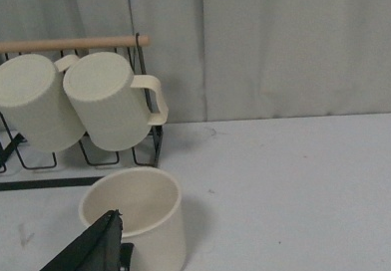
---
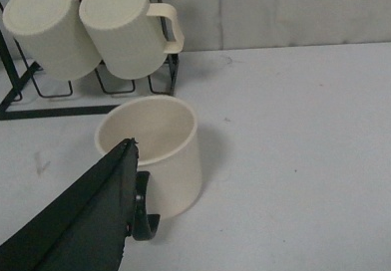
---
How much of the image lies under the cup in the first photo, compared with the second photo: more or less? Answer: Less
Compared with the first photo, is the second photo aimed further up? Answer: No
